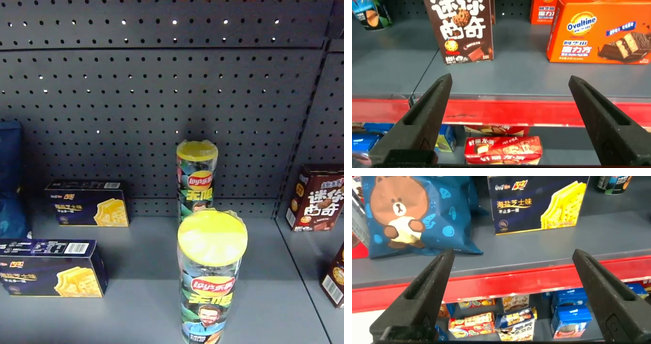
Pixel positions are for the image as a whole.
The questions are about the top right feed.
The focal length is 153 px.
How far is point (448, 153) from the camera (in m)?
0.591
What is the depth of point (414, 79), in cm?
26.0
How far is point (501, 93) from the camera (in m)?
0.235
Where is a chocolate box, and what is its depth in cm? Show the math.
Position in the image: (464, 30)
Edges: (434, 32), (491, 30)
Apparent span = √((491 - 434)² + (32 - 30)²) = 57 px
Real span ≈ 8.9 cm
Distance from the camera = focal length · real span / apparent span = 153 · 8.9 / 57 = 23.9 cm
